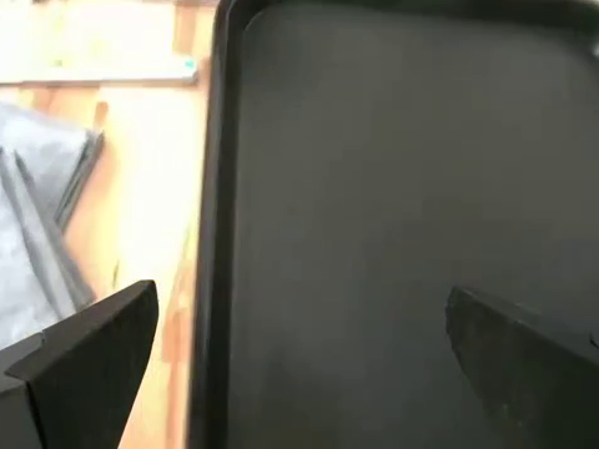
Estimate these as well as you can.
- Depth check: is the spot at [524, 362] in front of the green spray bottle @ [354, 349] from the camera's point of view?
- green spray bottle not visible
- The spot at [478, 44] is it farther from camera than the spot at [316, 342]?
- yes
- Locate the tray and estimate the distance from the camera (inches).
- [411, 187], 13.3 inches
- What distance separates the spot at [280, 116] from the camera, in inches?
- approx. 13.3 inches
